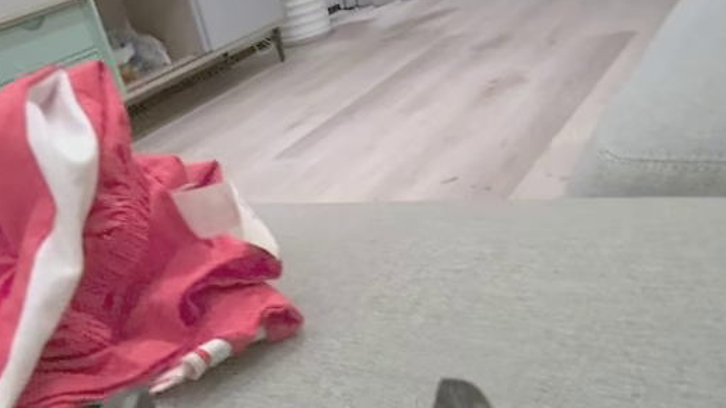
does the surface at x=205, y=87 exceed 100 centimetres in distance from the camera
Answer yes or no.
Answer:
yes
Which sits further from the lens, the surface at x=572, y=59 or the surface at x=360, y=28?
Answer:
the surface at x=360, y=28
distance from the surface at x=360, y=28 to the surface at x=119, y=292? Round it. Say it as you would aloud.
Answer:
three hundred twenty-five centimetres
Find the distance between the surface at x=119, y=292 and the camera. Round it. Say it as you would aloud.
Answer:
thirty centimetres
